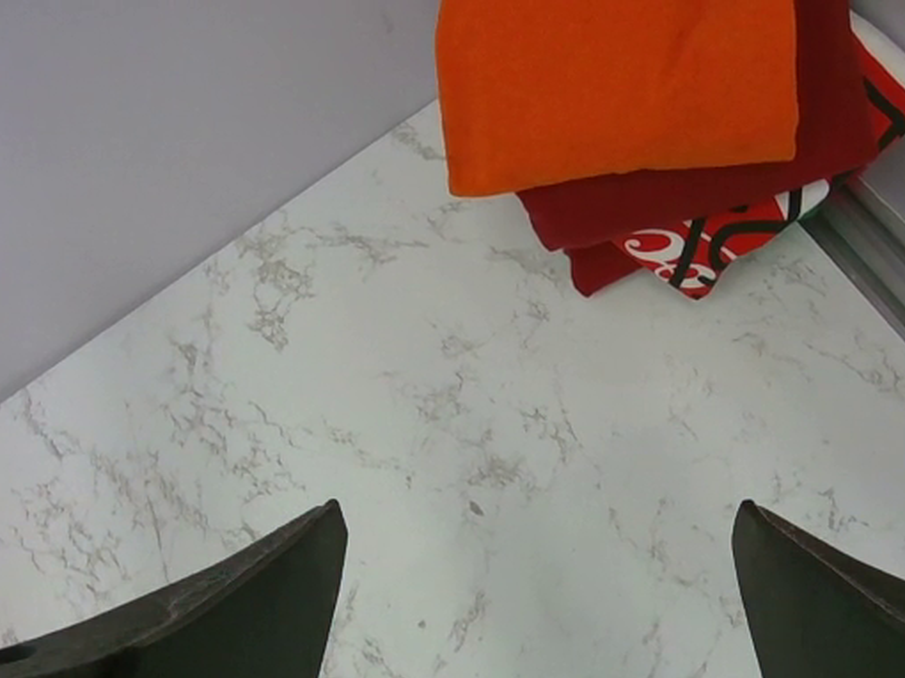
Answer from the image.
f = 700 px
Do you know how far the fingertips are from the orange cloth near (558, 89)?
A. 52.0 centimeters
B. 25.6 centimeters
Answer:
B
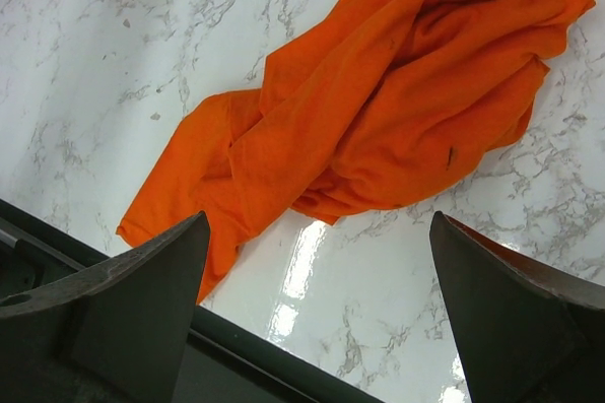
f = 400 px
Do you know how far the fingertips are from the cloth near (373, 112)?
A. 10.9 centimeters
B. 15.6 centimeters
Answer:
A
